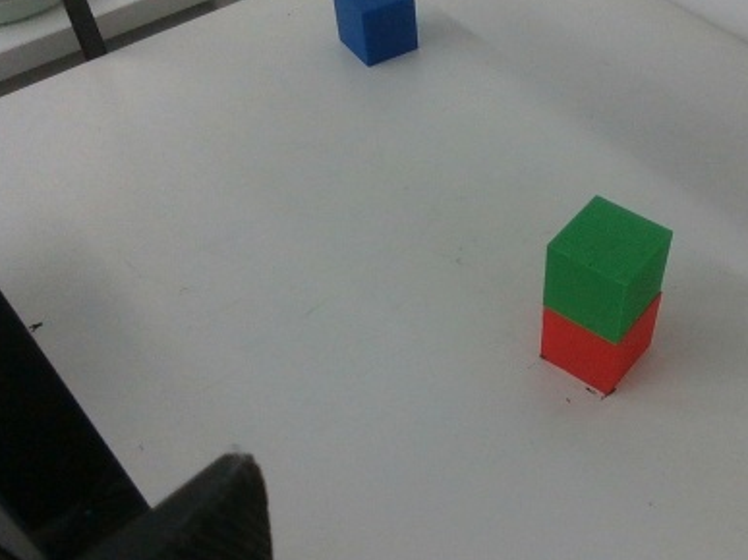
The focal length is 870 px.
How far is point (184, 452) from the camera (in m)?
0.493
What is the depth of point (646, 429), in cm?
50.5
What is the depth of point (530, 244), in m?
0.603
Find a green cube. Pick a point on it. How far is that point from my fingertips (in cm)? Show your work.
Where the fingertips would meet: pixel (530, 529), depth: about 11.9 cm
Green cube: pixel (607, 253), depth: about 45.9 cm
Ahead = object depth - fingertip depth = 45.9 - 11.9 = 34.0 cm
Right of the fingertips: about 6.2 cm
Down from the fingertips: about -5.3 cm
Total distance = sqrt(ahead^2 + right^2 + down^2) = sqrt(34.0^2 + 6.2^2 + (-5.3)^2) = 35.0 cm
